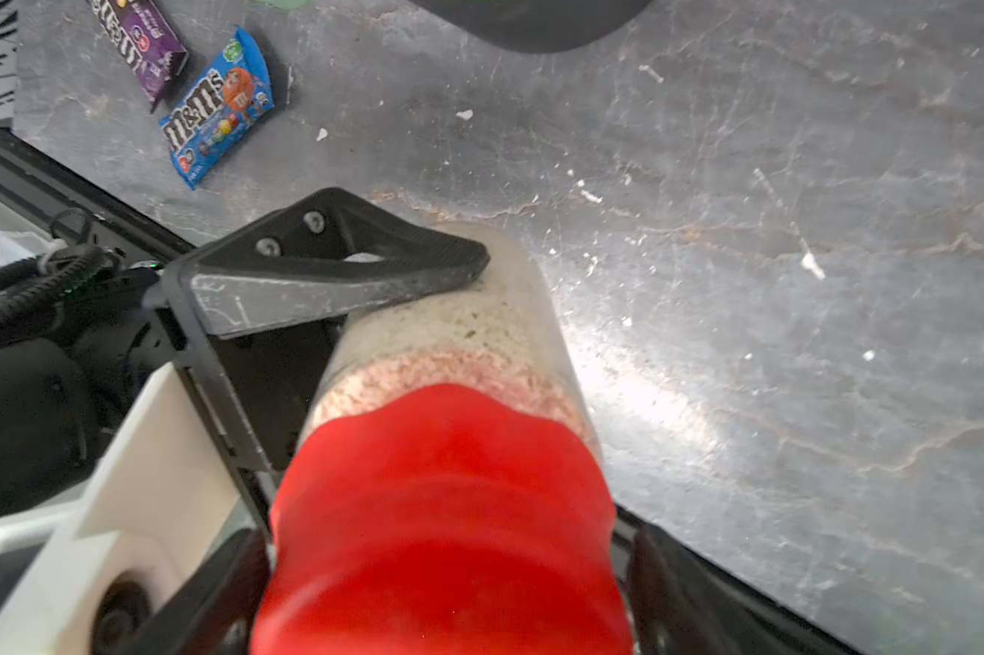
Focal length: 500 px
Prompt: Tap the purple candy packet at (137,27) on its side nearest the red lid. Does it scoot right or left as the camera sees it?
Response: Left.

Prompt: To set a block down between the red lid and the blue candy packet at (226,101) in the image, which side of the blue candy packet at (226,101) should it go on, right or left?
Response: Right.

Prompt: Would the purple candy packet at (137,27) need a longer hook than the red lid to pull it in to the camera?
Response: Yes.

